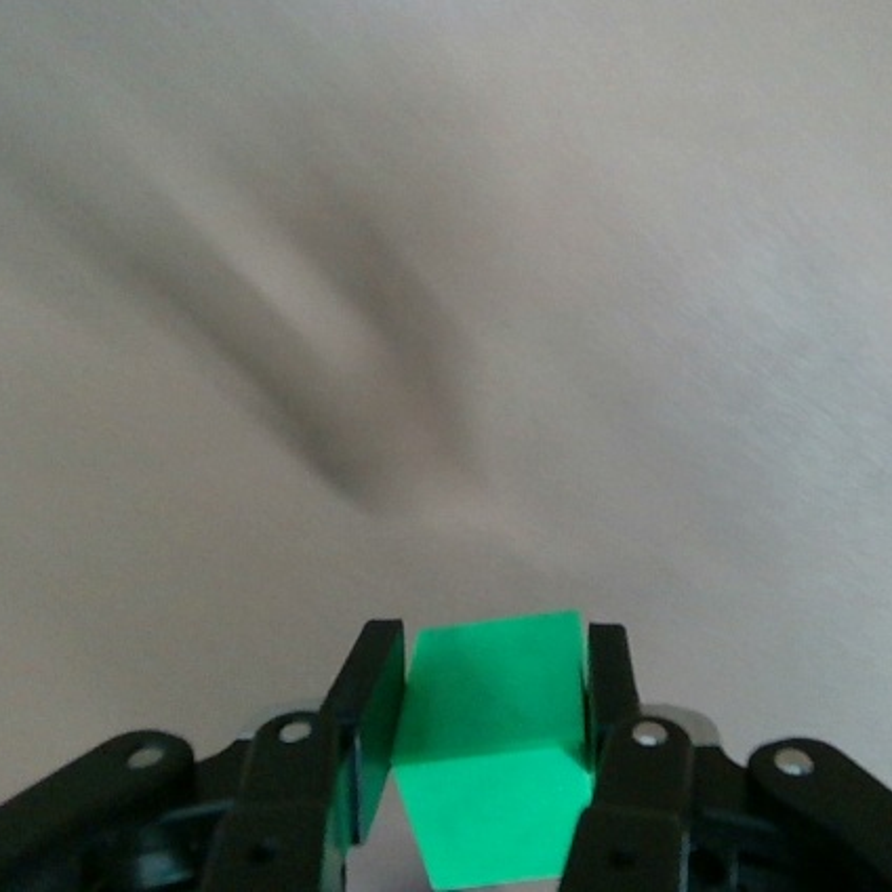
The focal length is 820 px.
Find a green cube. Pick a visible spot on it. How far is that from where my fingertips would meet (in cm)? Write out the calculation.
Where the fingertips would meet: pixel (493, 704), depth ≈ 16.4 cm
Green cube: pixel (489, 749), depth ≈ 13.2 cm
Ahead = object depth - fingertip depth = 13.2 - 16.4 = -3.2 cm
Right of the fingertips ≈ 0.1 cm
Down from the fingertips ≈ -0.5 cm
Distance = sqrt(ahead^2 + right^2 + down^2) = sqrt((-3.2)^2 + 0.1^2 + (-0.5)^2) = 3.2 cm
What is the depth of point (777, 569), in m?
0.239
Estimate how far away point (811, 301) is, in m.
0.205
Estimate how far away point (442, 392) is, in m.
0.214
